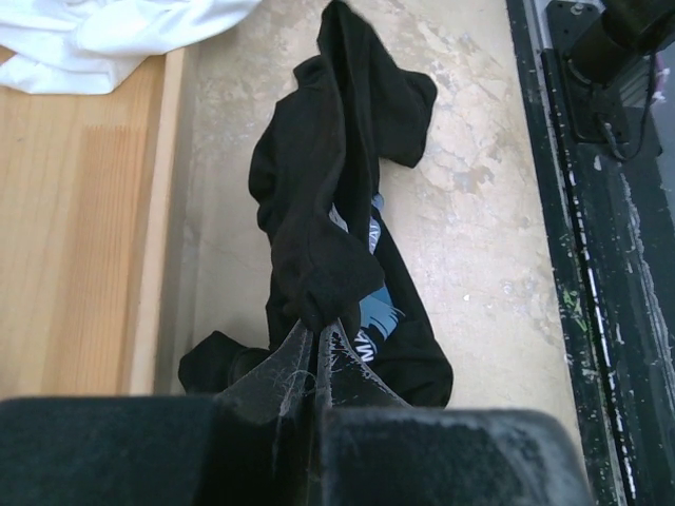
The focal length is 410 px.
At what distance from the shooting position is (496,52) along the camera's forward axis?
1.601 feet

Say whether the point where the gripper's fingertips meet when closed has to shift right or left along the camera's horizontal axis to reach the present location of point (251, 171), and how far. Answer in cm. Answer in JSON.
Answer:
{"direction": "left", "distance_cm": 7.0}

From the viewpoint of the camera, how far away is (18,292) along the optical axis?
0.328 m

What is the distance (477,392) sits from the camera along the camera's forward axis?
0.369 metres

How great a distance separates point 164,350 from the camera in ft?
1.014

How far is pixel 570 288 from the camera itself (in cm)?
43.2

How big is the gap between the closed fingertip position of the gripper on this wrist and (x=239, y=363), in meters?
0.153

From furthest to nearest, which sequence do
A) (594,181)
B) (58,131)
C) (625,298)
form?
(594,181)
(625,298)
(58,131)

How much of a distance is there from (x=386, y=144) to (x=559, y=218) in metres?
0.220

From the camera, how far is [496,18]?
0.504 meters

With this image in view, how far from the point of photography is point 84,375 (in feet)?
1.044

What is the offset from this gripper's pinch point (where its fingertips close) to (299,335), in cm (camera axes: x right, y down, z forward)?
(-0.5, -0.1, -2.7)

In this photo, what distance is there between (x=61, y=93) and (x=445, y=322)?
16.43 inches

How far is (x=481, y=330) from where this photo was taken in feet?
1.267

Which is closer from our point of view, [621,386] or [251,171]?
[251,171]

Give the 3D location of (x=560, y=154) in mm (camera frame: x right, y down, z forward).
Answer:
(248, -116, 463)

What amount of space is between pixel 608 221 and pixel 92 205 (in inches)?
20.19

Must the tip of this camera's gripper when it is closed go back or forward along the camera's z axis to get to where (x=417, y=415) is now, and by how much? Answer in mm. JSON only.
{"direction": "back", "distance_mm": 115}

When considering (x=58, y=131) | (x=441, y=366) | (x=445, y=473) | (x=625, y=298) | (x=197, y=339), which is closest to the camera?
(x=445, y=473)

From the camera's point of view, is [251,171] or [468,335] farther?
[468,335]

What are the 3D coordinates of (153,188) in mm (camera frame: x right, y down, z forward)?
(-149, -54, 321)

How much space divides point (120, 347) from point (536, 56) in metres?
0.551

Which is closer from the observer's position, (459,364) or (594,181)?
(459,364)

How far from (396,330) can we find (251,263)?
14.4 cm

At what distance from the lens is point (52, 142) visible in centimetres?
36.6

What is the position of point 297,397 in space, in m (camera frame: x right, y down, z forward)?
(-0.009, 0.028, 0.080)

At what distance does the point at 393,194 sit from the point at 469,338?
15.7 centimetres
